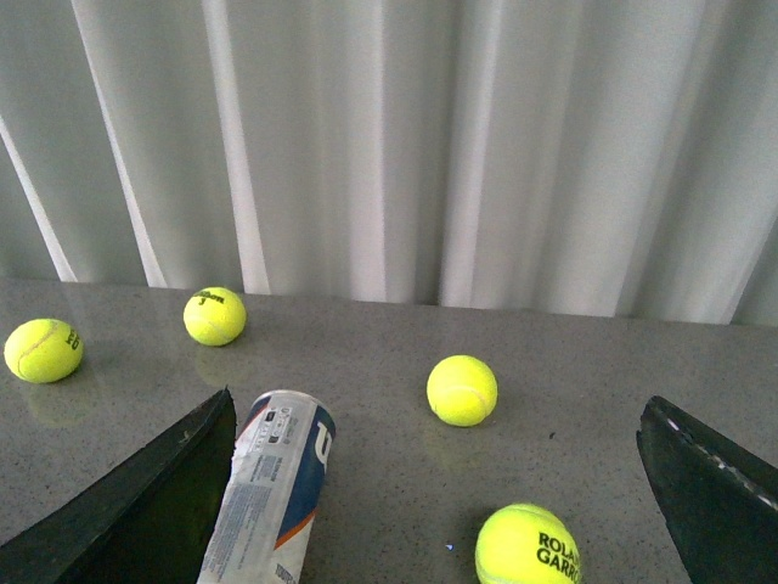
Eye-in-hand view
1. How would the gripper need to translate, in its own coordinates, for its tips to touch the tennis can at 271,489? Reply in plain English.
3.4 inches to the left, 7.9 inches down and 5.4 inches forward in the hand's frame.
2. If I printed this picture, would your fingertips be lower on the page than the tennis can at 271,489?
No.
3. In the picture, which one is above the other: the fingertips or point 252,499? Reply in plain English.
In the picture, the fingertips are above point 252,499.
